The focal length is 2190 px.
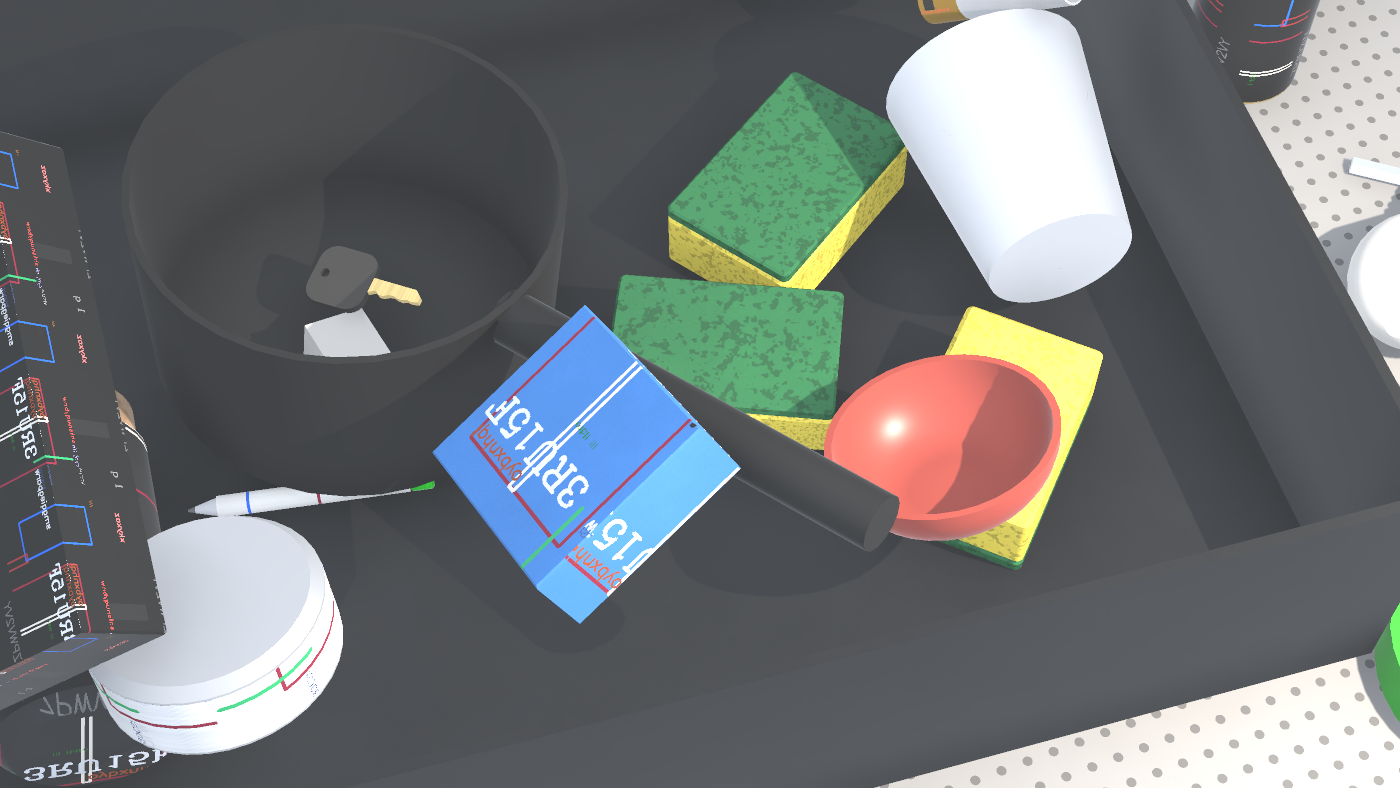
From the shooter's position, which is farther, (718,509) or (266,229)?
(266,229)

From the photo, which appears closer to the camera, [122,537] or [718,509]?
[122,537]

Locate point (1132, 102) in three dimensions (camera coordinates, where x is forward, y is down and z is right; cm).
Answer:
(94.7, -12.6, 18.7)

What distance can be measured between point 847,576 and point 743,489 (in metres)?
0.057

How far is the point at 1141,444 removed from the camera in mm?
899

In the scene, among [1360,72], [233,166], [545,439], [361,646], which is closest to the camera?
[545,439]

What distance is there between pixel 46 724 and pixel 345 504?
0.163m

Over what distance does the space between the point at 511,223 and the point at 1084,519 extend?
273mm

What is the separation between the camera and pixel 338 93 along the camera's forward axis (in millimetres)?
916

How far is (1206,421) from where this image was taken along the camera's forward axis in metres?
0.905

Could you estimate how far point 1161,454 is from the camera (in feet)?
2.942

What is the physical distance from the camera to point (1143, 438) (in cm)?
90.1

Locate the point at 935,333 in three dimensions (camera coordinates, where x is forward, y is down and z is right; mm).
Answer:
(930, -26, 100)

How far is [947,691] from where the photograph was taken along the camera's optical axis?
76.4 cm

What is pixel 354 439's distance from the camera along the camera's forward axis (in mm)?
838

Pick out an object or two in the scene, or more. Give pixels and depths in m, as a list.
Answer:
- pot [434,225]: 0.950 m
- can [227,638]: 0.728 m

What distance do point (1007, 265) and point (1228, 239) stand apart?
0.092m

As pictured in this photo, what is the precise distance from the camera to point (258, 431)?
2.763ft
